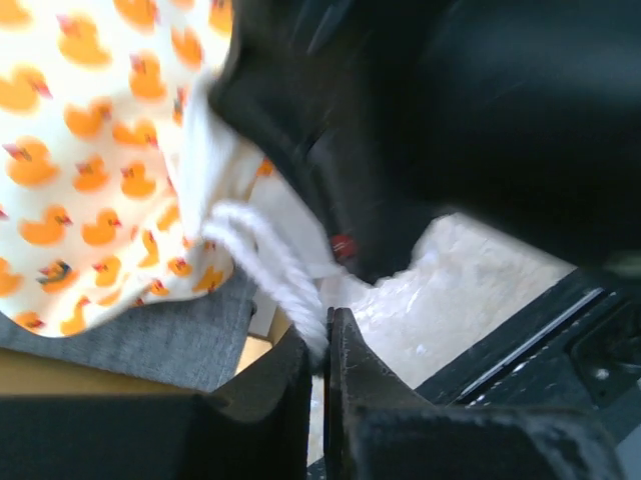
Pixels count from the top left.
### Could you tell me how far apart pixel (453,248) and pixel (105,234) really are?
It comes to 24.9 centimetres.

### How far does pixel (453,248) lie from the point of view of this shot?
Approximately 33.6 centimetres.

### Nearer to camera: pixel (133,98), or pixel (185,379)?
Pixel (133,98) is the nearer one.

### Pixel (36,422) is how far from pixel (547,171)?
They're about 6.5 centimetres apart.

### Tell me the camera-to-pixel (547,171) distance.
Depth: 6.0 centimetres.

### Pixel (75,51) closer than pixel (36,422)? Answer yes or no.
No.

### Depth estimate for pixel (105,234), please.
It's roughly 17.6 centimetres from the lens.

